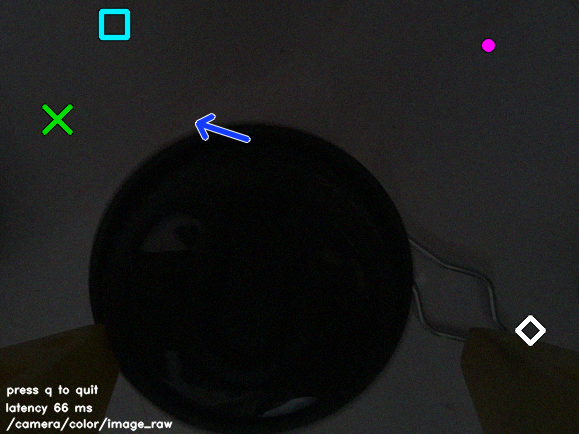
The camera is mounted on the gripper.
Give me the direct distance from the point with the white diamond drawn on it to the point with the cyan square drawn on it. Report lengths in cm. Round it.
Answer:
27 cm
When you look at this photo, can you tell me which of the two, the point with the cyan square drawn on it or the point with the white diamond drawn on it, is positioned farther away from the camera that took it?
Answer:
The point with the white diamond drawn on it
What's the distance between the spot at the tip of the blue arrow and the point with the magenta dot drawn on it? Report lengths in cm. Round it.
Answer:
15 cm
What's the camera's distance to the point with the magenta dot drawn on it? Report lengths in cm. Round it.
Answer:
18 cm
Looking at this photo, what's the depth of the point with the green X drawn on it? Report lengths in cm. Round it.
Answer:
18 cm
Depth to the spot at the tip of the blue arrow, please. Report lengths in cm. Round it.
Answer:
18 cm
